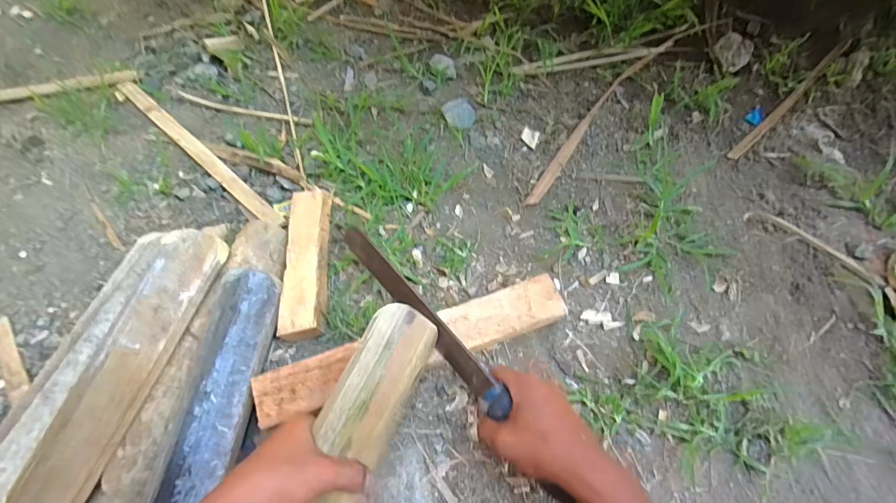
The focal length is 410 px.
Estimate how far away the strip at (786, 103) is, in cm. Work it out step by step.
Opposite edges: (731, 159), (852, 38)
True size ≈ 26.8 cm
Size in the image = √((852 - 731)² + (159 - 38)²) = 171 px
Depth = focal length × true size / size in the image = 410 × 26.8 / 171 = 64.3 cm
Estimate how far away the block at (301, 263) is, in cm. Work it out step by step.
Opposite edges: (316, 188), (300, 338)
True size ≈ 18.5 cm
Size in the image = √((316 - 300)² + (338 - 188)²) = 151 px
Depth = focal length × true size / size in the image = 410 × 18.5 / 151 = 50.2 cm
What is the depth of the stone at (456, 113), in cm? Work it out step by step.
Opposite edges: (441, 113), (476, 113)
True size ≈ 5.1 cm
Size in the image = 476 - 441 = 35 px
Depth = focal length × true size / size in the image = 410 × 5.1 / 35 = 59.7 cm
